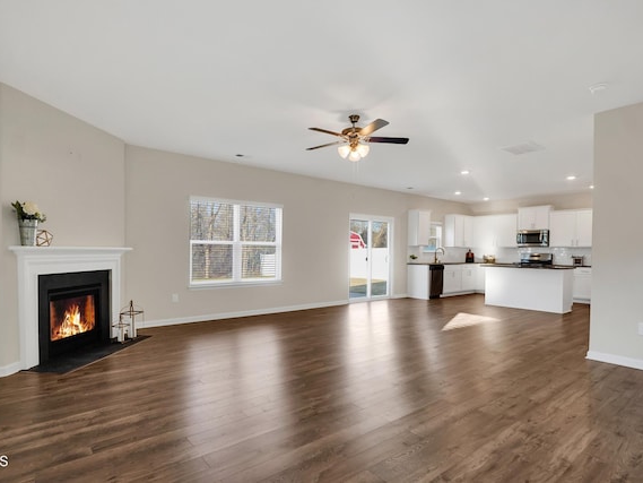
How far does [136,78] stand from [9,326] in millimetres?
2620

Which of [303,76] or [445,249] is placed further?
[445,249]

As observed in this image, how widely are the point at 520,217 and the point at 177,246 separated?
8.56 metres

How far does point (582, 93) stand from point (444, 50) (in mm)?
1703

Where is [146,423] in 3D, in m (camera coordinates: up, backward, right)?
(-1.25, -2.43, -1.20)

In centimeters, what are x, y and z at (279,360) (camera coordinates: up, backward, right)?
(-128, -387, -45)

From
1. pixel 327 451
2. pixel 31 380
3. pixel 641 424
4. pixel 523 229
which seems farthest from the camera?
pixel 523 229

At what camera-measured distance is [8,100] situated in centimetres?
332

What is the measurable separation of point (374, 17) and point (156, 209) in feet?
14.0

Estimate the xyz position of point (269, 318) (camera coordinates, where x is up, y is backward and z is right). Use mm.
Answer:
(-1321, -6175, -898)

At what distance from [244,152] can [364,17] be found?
348 cm

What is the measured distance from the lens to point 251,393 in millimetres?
2987

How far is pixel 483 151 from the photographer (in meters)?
5.36

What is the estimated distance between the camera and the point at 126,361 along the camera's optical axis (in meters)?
3.76

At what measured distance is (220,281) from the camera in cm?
608

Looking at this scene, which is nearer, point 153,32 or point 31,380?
point 153,32

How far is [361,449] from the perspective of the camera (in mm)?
2168

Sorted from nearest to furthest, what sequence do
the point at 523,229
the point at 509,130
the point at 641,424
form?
the point at 641,424
the point at 509,130
the point at 523,229

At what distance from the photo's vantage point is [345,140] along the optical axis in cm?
403

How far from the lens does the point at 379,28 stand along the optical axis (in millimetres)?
2407

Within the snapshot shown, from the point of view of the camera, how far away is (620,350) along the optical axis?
12.7ft

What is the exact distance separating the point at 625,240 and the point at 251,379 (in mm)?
4013

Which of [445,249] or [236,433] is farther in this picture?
[445,249]
